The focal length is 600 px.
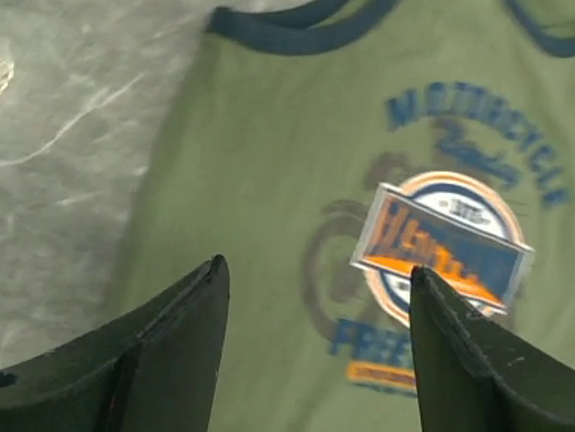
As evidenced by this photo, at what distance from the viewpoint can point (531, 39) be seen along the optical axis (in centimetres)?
48.9

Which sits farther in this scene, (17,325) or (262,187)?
(262,187)

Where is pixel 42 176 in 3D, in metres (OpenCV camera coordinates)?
(-0.130, -0.021, 0.331)

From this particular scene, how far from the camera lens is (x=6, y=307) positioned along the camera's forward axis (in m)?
0.332

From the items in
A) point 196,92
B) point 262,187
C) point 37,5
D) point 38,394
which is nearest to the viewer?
point 38,394

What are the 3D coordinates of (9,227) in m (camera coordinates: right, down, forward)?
(-0.145, 0.006, 0.328)

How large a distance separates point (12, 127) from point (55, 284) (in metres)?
0.087

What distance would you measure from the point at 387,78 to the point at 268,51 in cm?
9.6

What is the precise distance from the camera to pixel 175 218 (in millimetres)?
368

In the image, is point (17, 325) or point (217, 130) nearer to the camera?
point (17, 325)

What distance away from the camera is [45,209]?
1.096ft

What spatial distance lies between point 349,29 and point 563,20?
0.230 metres

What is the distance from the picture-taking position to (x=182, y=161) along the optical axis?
14.38 inches

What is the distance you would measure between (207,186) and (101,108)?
0.249 feet

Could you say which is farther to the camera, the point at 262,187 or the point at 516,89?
the point at 516,89

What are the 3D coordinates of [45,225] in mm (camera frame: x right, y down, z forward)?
(-130, 5, 335)

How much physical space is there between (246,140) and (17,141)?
0.425 ft

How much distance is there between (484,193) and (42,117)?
337 mm

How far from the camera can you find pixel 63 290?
1.131 feet

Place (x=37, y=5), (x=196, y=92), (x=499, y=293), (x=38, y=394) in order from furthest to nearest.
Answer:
(x=499, y=293) → (x=196, y=92) → (x=37, y=5) → (x=38, y=394)

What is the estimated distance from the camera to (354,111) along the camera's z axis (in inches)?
16.38

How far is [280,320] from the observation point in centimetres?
41.3

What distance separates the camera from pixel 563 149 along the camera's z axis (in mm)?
529
